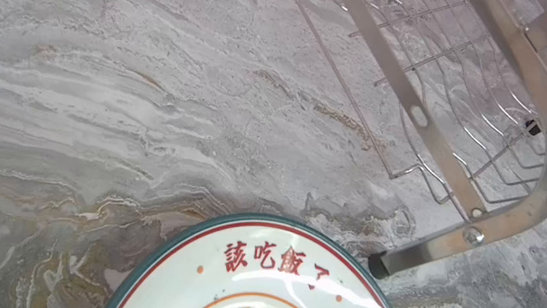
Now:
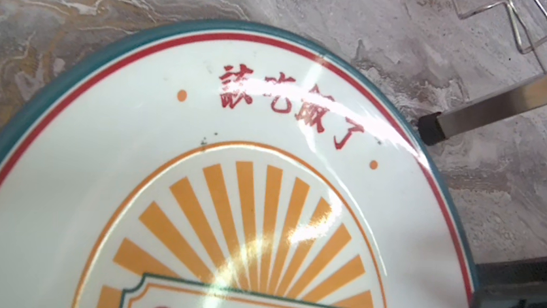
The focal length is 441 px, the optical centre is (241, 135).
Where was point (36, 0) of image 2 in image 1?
[58, 217]
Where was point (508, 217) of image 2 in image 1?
out of view
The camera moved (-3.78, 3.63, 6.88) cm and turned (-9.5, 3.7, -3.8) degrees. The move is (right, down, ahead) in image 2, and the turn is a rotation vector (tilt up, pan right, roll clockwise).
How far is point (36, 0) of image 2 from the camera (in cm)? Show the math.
Match in image 1: (58, 217)
Lens distortion: small, but non-square pixels can throw off triangulation
Depth by eye ≈ 14.3 cm
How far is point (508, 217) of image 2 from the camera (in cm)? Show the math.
Match in image 1: out of view, so can't triangulate
Depth by eye ≈ 27.6 cm
